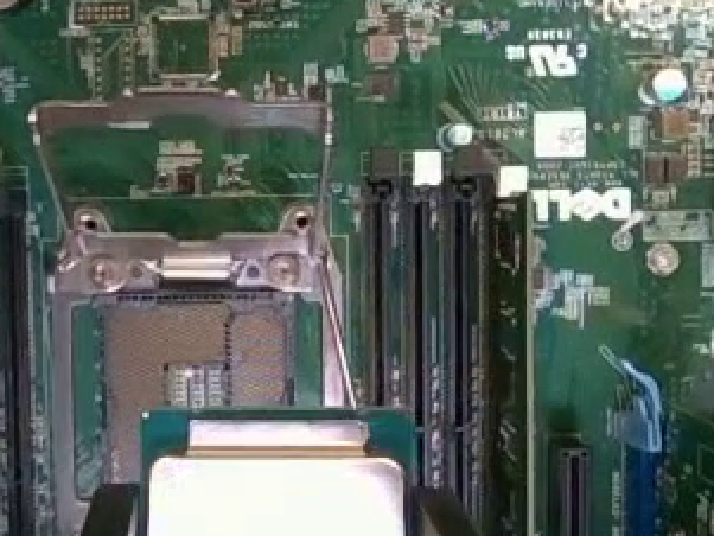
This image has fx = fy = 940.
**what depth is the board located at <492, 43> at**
246 millimetres

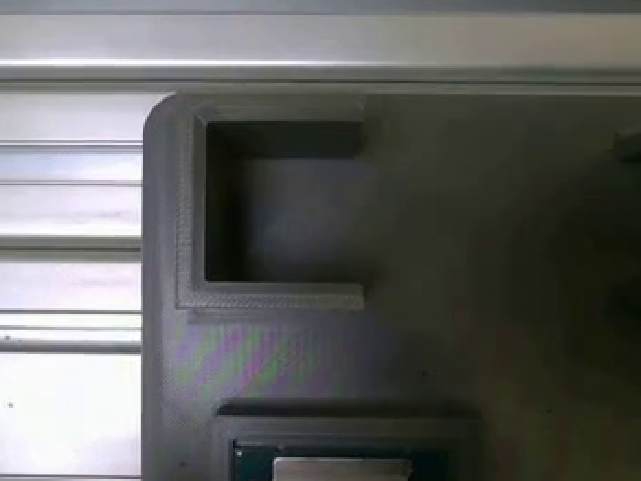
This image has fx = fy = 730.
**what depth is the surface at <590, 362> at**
162 millimetres

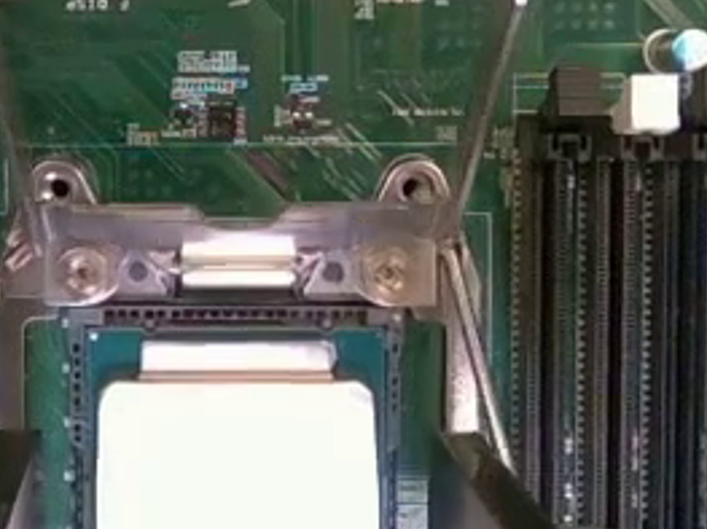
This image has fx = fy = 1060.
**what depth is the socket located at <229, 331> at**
163 millimetres

